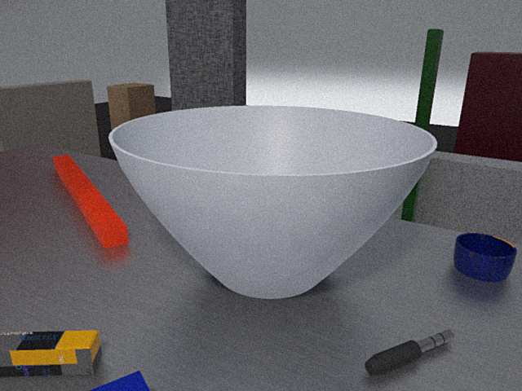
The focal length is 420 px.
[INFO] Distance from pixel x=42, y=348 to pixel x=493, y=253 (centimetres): 34
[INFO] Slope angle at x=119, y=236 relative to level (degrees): 90
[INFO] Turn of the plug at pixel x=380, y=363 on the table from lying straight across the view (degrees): 27
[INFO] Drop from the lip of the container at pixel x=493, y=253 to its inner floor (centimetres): 2
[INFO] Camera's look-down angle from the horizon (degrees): 20
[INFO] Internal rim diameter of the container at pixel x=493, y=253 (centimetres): 4
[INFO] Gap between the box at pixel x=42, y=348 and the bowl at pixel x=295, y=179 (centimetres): 7
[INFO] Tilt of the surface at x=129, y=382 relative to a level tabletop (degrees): 0
